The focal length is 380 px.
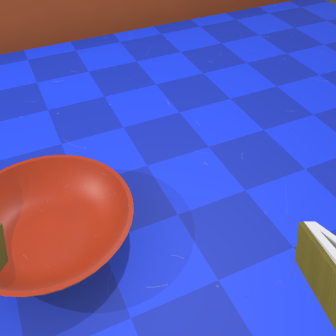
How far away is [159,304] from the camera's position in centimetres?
21.6

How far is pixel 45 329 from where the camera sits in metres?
0.20

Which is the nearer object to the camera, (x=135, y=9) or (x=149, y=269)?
(x=149, y=269)

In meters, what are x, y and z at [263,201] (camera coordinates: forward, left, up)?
(0.274, -0.069, -0.024)

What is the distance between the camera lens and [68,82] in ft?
1.30

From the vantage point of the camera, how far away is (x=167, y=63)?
428mm

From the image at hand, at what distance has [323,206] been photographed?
0.884ft

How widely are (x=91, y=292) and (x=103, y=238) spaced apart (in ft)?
0.11

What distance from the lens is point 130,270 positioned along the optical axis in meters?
0.23

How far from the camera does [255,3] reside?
55.0cm

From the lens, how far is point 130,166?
301 mm

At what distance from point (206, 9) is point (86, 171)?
354mm

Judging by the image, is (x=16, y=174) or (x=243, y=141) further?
(x=243, y=141)

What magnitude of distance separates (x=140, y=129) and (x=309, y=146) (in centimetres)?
14.6

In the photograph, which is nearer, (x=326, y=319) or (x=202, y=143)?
(x=326, y=319)

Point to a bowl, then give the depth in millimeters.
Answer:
(49, 221), 255 millimeters

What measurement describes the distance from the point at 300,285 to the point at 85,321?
0.13 metres

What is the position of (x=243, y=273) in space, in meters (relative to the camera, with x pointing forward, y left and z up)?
(0.230, -0.046, -0.064)
